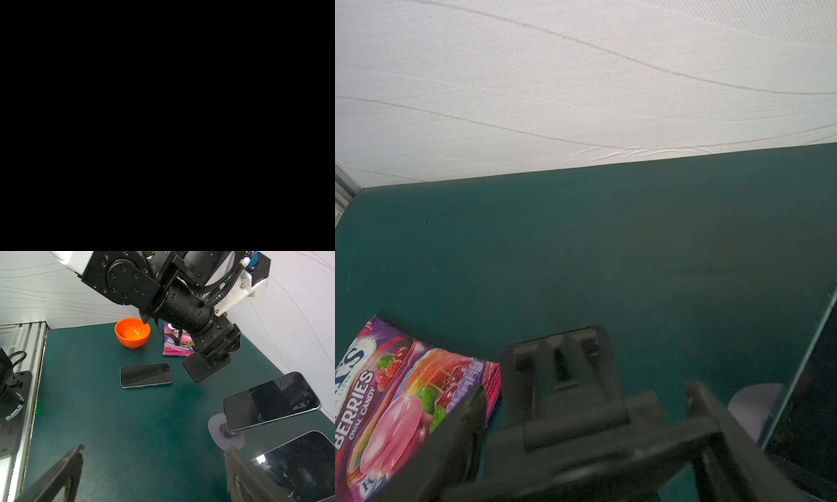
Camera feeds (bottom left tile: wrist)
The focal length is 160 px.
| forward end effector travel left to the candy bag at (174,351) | 41.9 cm |
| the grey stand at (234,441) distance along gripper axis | 18.6 cm |
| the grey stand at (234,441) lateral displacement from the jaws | 18.7 cm right |
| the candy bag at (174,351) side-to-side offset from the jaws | 7.2 cm right |
